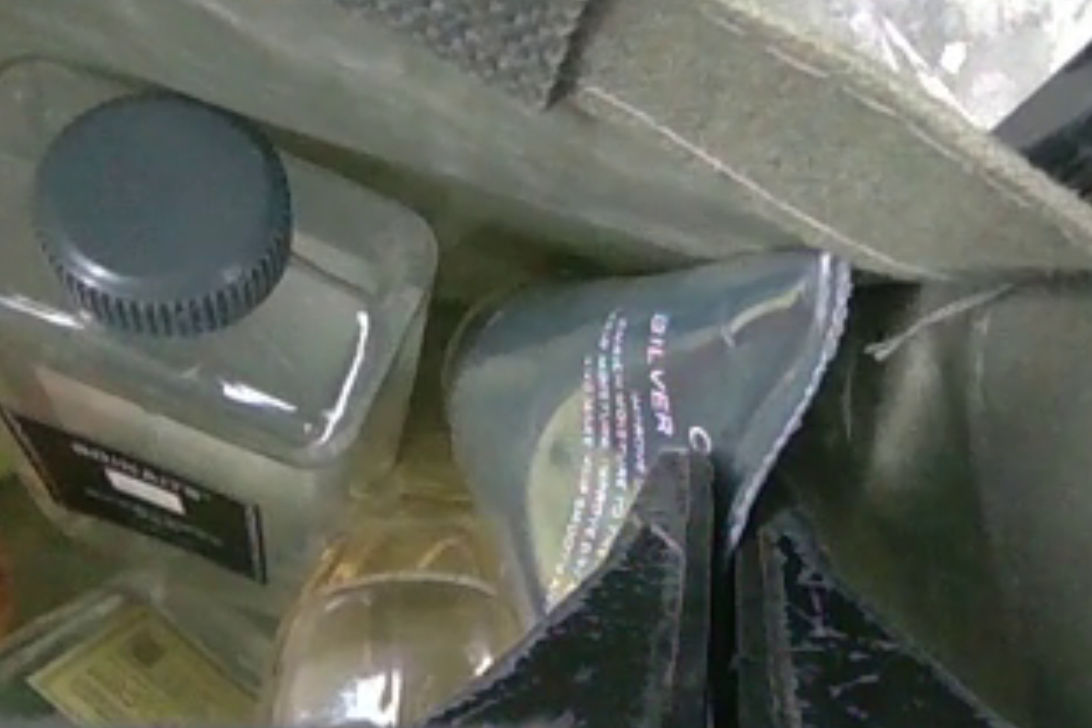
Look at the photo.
- Does a 2 cm opening suffice to grasp the dark cap across its width?
- no
